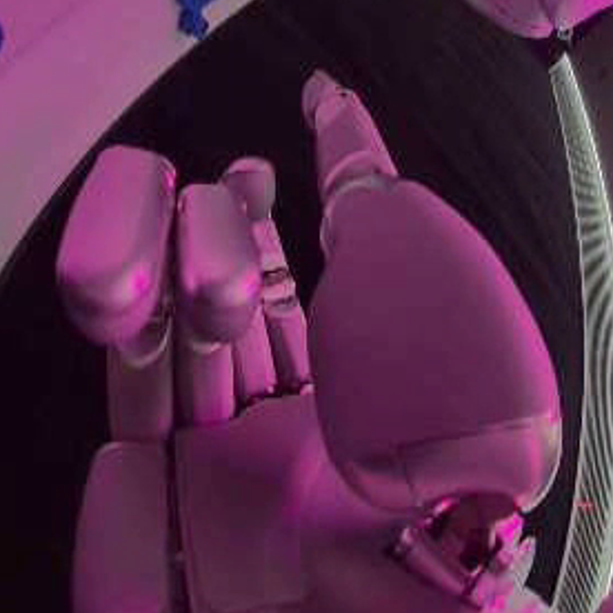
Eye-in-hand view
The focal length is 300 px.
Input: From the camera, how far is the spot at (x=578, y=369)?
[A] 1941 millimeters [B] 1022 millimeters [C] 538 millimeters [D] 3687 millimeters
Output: [B]
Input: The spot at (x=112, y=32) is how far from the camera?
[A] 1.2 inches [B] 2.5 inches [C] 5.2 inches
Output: [C]
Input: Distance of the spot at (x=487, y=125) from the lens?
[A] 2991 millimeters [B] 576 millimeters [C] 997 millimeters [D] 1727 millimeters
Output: [C]
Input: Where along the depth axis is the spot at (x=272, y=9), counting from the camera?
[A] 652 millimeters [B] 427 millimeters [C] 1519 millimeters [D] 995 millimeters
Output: [A]
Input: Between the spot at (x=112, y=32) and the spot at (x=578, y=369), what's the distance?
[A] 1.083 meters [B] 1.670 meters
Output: [B]
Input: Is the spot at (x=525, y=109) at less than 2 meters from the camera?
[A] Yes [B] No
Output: [A]
